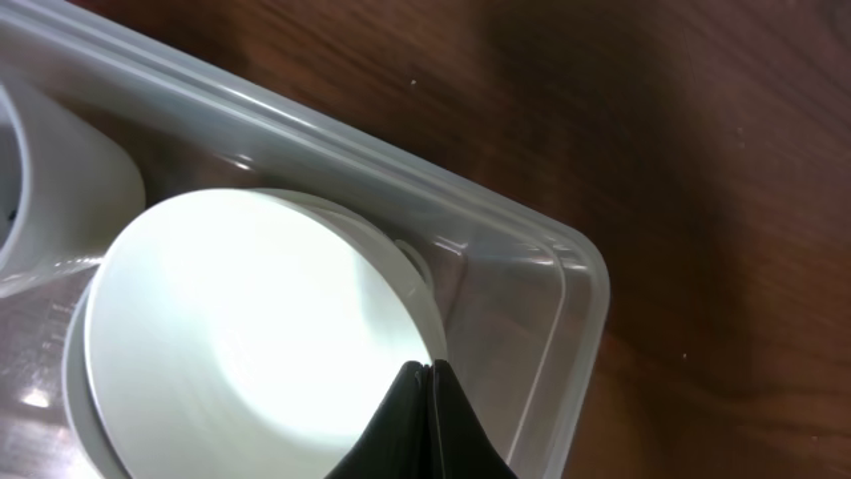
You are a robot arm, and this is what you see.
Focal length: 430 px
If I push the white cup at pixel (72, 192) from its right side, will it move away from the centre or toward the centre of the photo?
Away from the centre.
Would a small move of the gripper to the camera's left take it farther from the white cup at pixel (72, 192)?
No.
